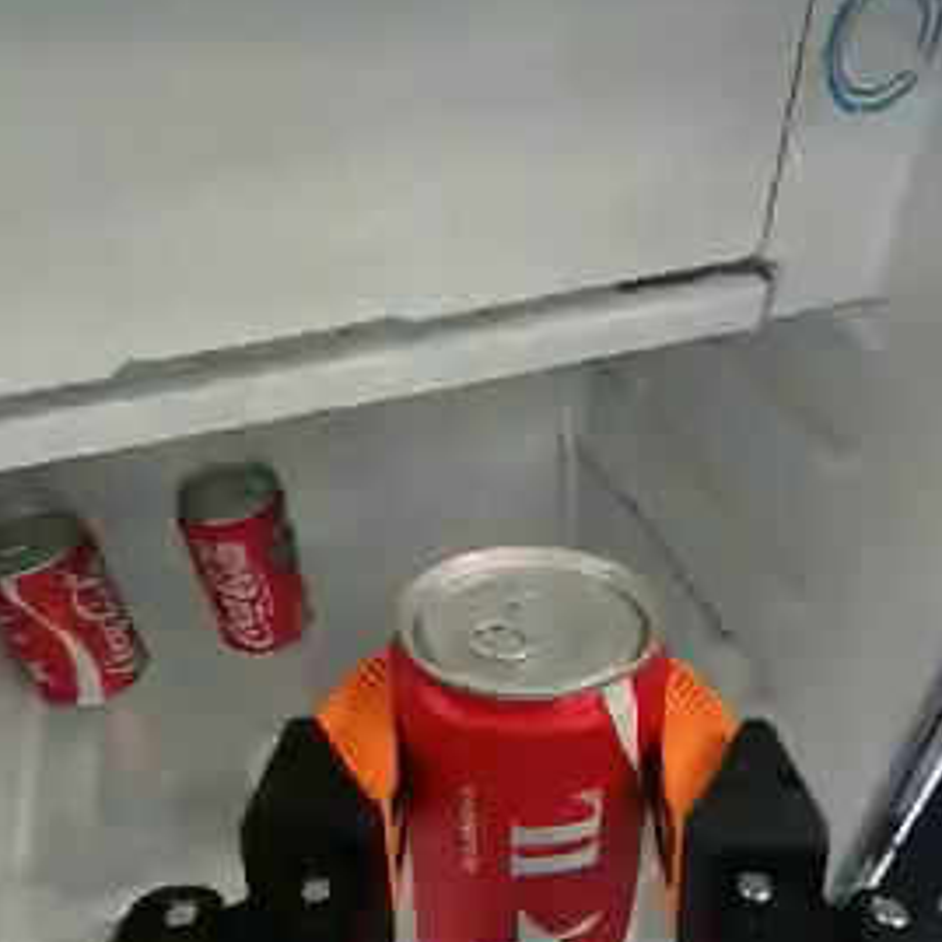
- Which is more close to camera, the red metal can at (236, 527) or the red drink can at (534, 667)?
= red drink can
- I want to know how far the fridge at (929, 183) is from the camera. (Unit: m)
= 0.271
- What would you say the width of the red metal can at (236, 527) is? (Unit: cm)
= 5.2
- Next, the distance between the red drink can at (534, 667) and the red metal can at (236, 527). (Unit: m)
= 0.315
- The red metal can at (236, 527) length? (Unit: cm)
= 10.5
